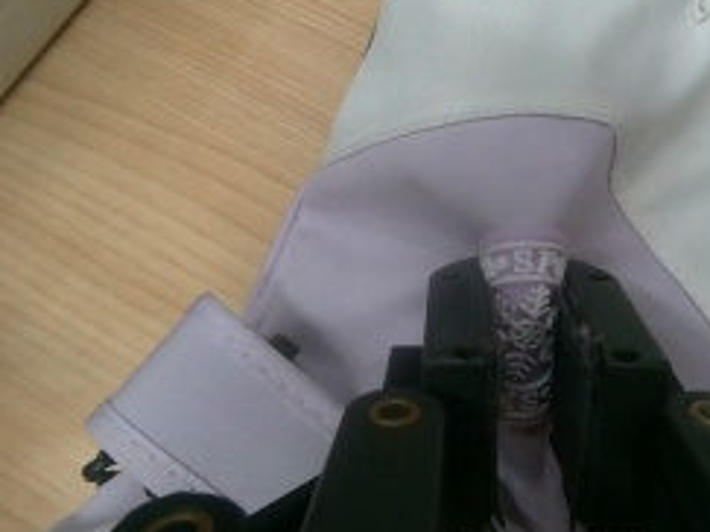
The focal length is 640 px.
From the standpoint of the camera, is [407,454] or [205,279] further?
[205,279]

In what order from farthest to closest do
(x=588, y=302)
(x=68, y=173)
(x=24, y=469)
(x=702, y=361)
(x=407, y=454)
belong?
1. (x=68, y=173)
2. (x=24, y=469)
3. (x=702, y=361)
4. (x=588, y=302)
5. (x=407, y=454)

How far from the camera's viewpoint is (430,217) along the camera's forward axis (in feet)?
0.377

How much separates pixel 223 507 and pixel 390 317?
6.4cm

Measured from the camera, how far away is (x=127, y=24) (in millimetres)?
241

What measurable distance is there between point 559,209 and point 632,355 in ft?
0.125

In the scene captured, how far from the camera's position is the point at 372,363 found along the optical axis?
4.86 inches

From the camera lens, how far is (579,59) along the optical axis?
107 mm

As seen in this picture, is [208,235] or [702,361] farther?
[208,235]

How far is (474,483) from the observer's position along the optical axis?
0.076 meters

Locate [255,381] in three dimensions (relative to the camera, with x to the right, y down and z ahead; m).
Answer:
(-0.014, 0.017, 0.097)

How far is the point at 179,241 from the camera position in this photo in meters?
0.206

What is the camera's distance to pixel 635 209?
115 mm

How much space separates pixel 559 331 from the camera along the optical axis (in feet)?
0.297

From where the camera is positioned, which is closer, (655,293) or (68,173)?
(655,293)

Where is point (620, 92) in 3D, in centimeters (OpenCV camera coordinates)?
(4.8, -3.1, 10.9)

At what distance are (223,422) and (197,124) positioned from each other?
0.146 metres

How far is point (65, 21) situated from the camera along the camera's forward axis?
9.68 inches

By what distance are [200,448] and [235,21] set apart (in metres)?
0.176

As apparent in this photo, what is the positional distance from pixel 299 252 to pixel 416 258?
0.023 m

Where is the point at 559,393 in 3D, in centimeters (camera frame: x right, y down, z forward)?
(2.9, 1.8, 8.8)

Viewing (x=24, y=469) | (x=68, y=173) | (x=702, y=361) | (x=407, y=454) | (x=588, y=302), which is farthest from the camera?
(x=68, y=173)

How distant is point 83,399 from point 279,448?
122 mm
